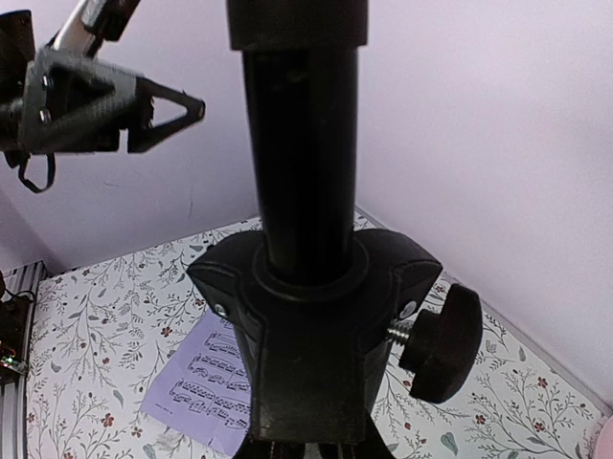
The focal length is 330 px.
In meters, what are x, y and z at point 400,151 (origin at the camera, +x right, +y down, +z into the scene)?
(0.183, -0.150, 0.612)

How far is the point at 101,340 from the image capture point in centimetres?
41.0

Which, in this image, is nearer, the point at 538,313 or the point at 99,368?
the point at 99,368

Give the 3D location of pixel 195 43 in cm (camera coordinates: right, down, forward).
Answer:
(-21.4, -35.3, 53.2)

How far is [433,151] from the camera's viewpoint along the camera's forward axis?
54.4 cm

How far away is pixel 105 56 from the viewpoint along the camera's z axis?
0.46 metres

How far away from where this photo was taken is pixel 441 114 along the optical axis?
50.3 cm

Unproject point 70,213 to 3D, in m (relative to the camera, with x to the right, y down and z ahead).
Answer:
(-0.495, -0.029, 0.557)

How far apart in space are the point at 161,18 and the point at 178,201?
38.7 centimetres

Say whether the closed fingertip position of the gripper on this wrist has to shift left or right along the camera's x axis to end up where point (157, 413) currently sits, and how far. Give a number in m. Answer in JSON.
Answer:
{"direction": "left", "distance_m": 0.186}

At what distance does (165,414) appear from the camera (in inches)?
12.93

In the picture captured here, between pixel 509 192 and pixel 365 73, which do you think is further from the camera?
pixel 365 73

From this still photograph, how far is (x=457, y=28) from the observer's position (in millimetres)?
417

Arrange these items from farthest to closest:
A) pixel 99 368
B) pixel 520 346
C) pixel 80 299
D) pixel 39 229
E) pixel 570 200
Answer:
pixel 39 229
pixel 80 299
pixel 520 346
pixel 99 368
pixel 570 200

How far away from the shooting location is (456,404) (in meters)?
0.34

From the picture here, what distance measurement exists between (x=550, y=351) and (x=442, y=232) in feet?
0.95

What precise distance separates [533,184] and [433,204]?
20.6cm

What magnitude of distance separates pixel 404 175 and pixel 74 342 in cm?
66.3

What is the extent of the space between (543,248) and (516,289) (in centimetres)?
8.8

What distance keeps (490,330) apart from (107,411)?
22.15 inches

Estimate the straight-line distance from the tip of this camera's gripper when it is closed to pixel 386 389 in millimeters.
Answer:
332

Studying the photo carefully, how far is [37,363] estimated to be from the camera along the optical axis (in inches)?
13.83

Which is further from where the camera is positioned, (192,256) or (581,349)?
(192,256)

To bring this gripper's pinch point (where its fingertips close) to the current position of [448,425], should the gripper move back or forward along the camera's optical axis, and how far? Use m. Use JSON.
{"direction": "forward", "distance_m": 0.228}

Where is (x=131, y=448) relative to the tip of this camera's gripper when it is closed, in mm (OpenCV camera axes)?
(-208, 206, 190)

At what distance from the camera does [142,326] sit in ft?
1.46

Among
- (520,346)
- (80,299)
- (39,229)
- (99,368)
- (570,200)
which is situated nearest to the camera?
(570,200)
